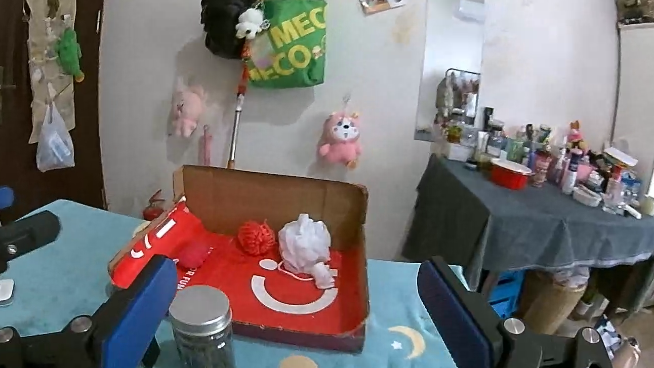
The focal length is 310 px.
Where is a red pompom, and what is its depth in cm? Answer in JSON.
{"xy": [257, 238], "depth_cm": 53.6}
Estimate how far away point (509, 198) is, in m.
0.84
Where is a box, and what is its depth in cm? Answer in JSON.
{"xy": [277, 307], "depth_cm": 42.6}
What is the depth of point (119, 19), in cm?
143.1
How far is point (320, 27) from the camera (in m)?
1.15
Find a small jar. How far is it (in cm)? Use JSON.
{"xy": [201, 309], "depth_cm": 24.7}
